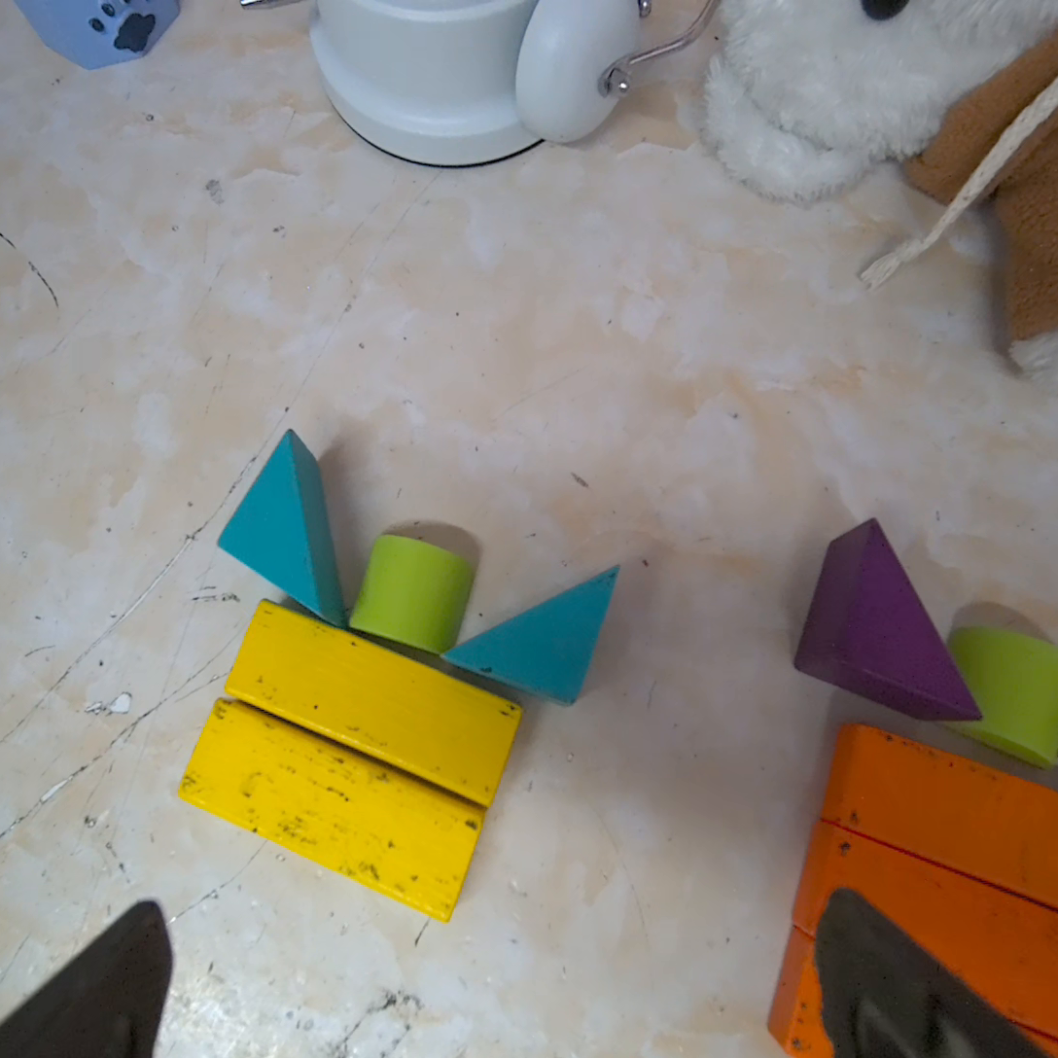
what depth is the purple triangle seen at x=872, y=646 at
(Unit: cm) 18.2
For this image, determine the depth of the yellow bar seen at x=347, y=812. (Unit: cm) 19.3
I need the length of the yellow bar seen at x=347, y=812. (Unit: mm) 89
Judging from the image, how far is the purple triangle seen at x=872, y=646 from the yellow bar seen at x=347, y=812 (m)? 0.156
